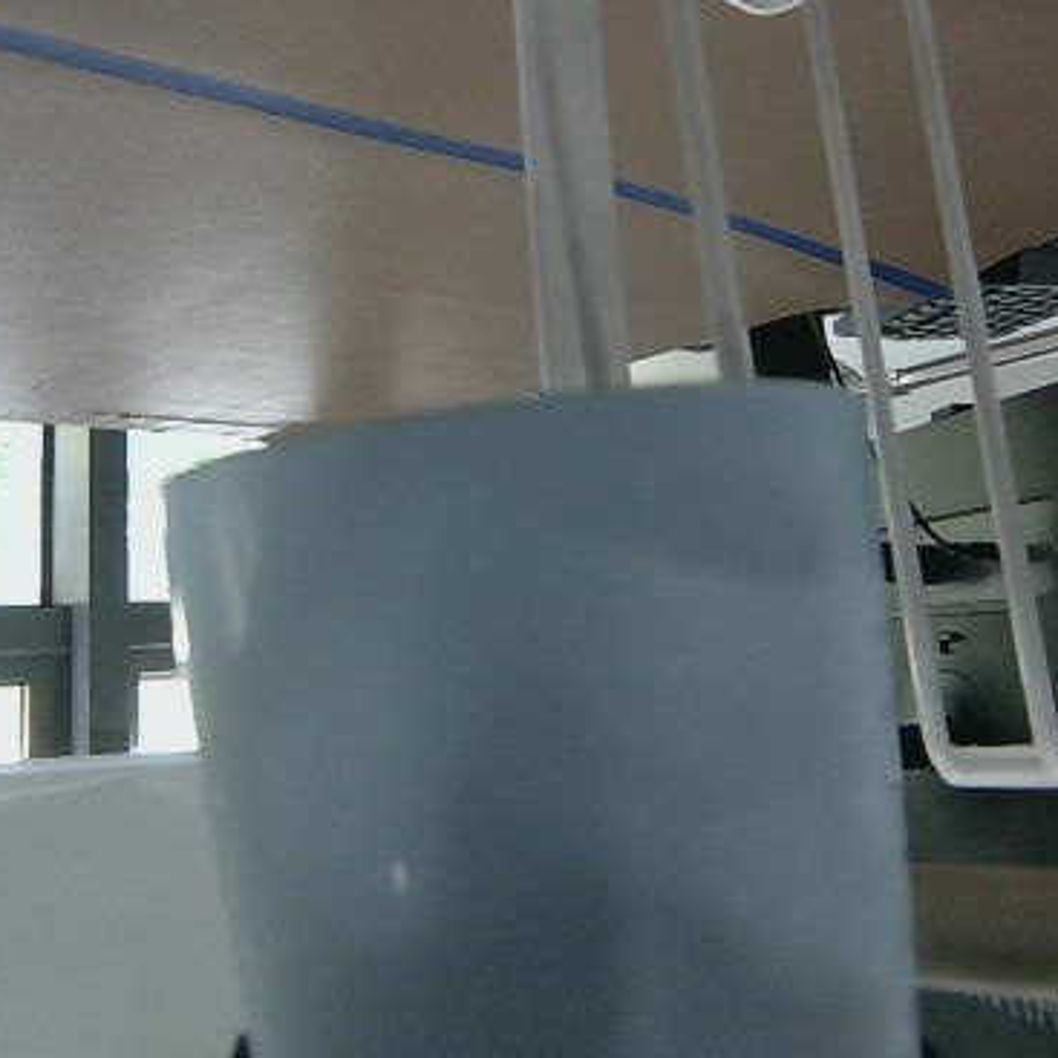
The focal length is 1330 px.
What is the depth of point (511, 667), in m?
0.092
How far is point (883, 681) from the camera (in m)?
0.107
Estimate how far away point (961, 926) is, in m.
0.147
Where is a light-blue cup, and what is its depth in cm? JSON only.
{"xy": [543, 676], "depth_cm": 9.2}
